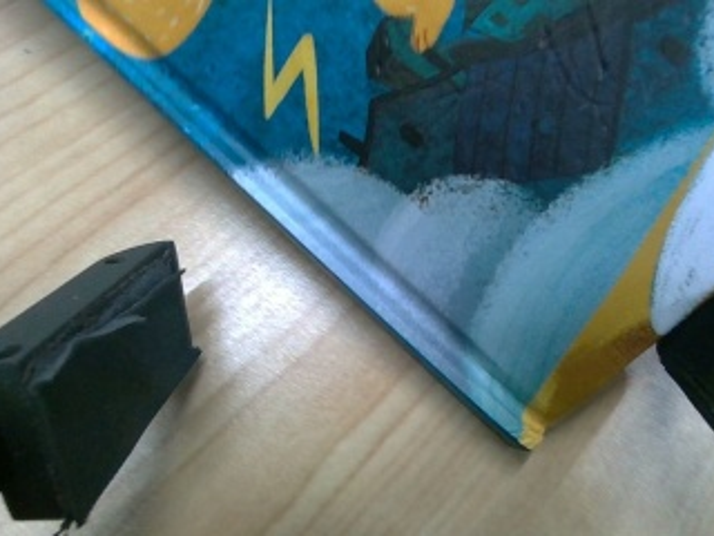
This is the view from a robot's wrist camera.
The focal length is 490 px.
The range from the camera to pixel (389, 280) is 10 centimeters.
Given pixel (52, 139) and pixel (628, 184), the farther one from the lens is pixel (52, 139).
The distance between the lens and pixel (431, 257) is 9 centimeters.
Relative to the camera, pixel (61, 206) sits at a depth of 11 centimeters.
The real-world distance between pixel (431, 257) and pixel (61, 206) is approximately 8 centimeters.
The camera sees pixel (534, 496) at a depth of 9 centimeters.
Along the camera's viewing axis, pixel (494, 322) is 9 centimeters out.
